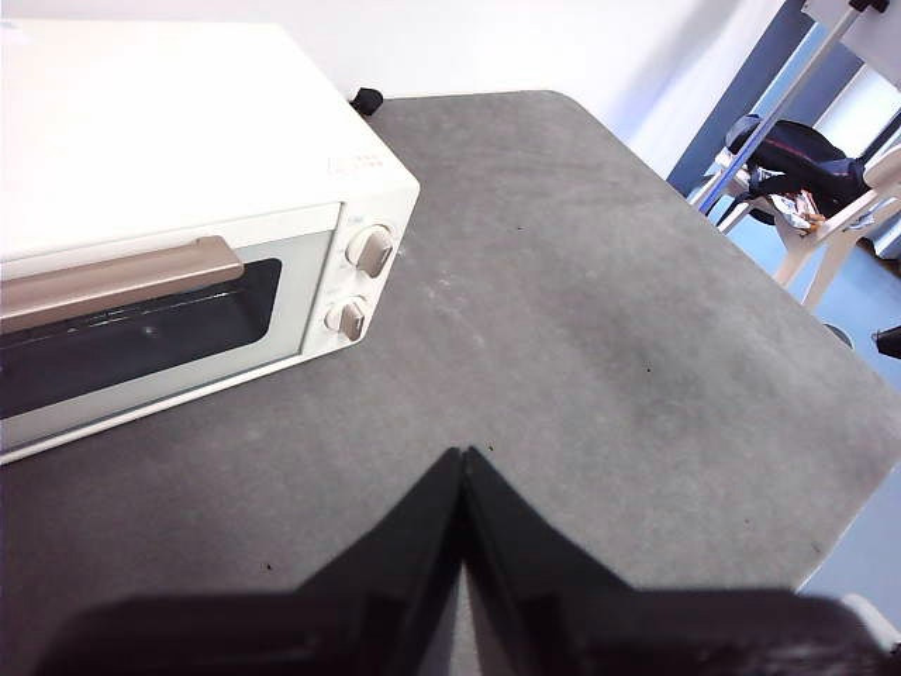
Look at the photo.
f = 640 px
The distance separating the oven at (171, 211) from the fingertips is 11 inches.
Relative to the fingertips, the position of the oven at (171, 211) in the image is higher.
